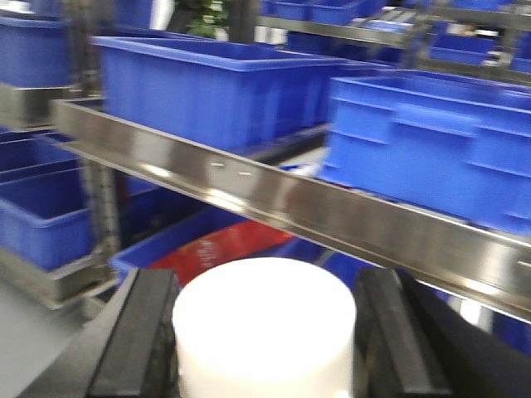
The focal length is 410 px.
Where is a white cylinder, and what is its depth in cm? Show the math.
Location: (264, 325)
Edges: (174, 327), (353, 327)
Size in the image = 353 - 174 = 179 px
Physical size ≈ 4.2 cm
Depth = focal length · physical size / size in the image = 410 · 4.2 / 179 = 9.6 cm
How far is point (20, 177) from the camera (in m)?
1.472
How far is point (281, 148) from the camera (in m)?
0.816
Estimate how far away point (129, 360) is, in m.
0.082
